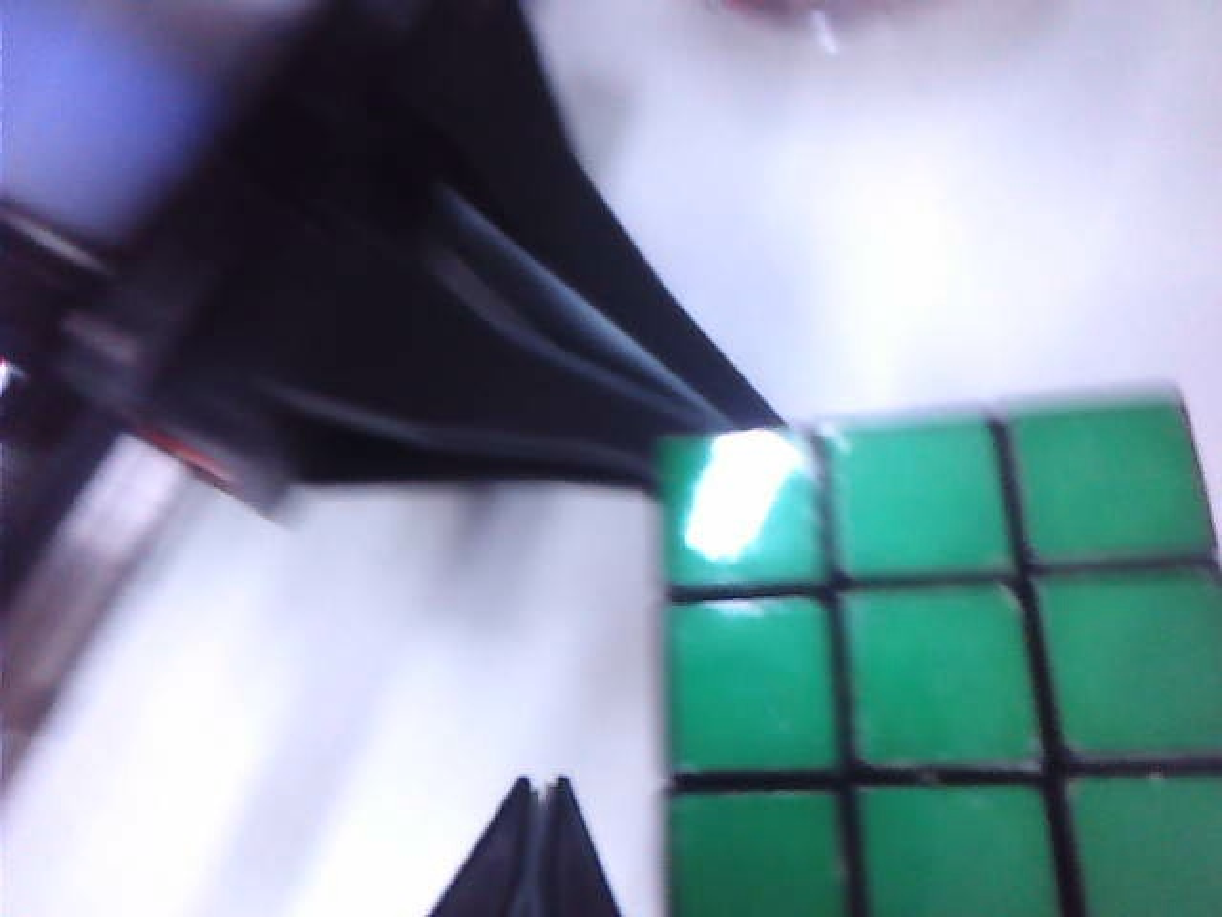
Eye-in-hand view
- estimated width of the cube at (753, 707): 0.7 inches
